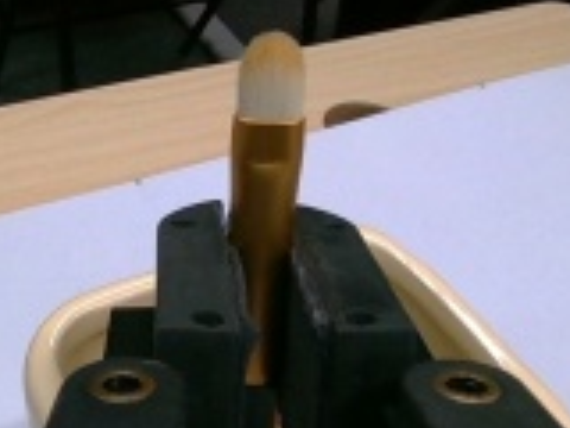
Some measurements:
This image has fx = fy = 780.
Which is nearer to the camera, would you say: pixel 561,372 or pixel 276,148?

Pretty sure it's pixel 276,148.

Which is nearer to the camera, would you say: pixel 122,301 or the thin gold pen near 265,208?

Pretty sure it's the thin gold pen near 265,208.

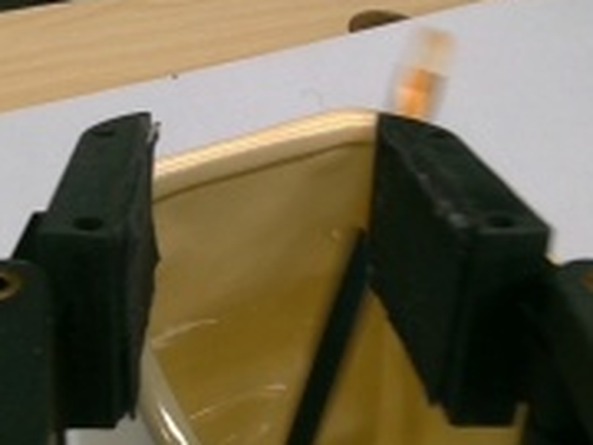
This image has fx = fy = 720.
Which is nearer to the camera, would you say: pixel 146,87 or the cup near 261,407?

Pretty sure it's the cup near 261,407.

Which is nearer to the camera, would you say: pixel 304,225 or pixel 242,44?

Pretty sure it's pixel 304,225.

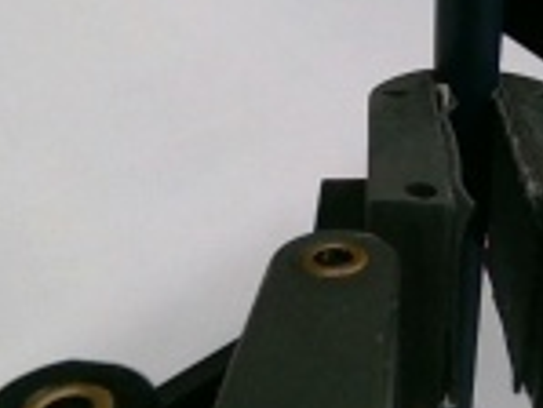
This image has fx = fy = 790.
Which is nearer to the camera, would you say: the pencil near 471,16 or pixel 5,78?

Pretty sure it's the pencil near 471,16.

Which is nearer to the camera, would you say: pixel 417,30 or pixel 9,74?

Pretty sure it's pixel 9,74.

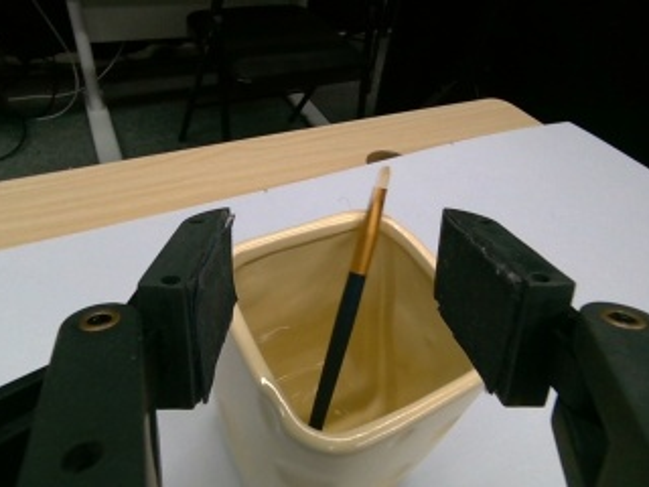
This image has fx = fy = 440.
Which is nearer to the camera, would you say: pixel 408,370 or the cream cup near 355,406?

Pretty sure it's pixel 408,370.

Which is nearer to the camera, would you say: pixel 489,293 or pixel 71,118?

Pretty sure it's pixel 489,293.

